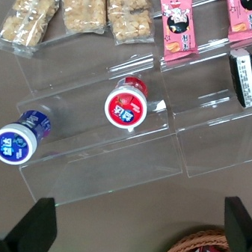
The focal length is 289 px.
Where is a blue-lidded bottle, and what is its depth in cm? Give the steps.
Position in the image: (16, 144)
Edge pixels: (11, 123), (34, 153)
Span in the image = sqrt((34 - 11)^2 + (153 - 123)^2) = 38 px
Physical span ≈ 5.1 cm
Depth = focal length * physical span / span in the image = 289 * 5.1 / 38 = 38.8 cm
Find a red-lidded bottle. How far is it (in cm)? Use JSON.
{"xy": [126, 106], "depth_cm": 37.4}
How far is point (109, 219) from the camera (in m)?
0.62
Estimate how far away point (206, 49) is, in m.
0.52
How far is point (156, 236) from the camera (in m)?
0.64
